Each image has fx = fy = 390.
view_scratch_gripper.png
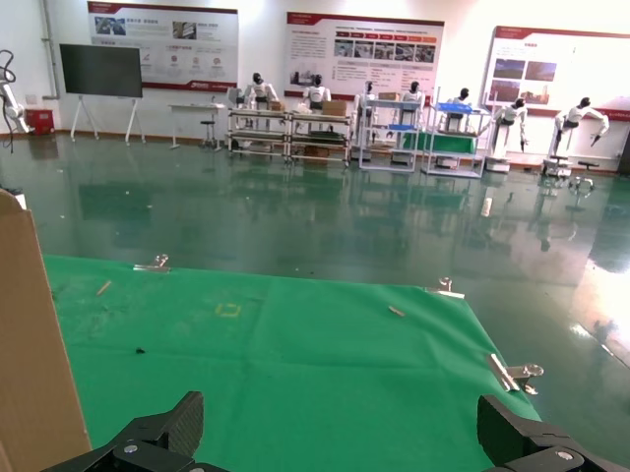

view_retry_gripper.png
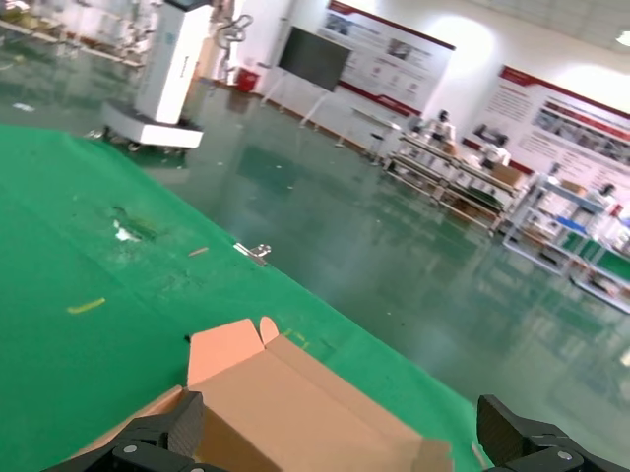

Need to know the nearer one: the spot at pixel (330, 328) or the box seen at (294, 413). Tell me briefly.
That would be the box seen at (294, 413).

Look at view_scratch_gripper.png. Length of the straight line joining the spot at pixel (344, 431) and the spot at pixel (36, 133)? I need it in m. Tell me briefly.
Best guess: 7.25 m.

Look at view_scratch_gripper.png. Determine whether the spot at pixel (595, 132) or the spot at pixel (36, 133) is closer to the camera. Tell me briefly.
It looks like the spot at pixel (595, 132) is nearer.

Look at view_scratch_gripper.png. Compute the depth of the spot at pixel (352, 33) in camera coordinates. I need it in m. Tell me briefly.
I'd estimate 5.15 m.

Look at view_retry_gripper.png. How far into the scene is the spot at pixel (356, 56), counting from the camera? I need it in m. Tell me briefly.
Looks like 6.54 m.

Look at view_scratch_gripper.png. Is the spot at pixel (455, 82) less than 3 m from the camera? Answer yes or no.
no

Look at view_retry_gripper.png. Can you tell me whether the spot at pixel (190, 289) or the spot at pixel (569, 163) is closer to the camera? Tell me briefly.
The spot at pixel (190, 289) is closer to the camera.

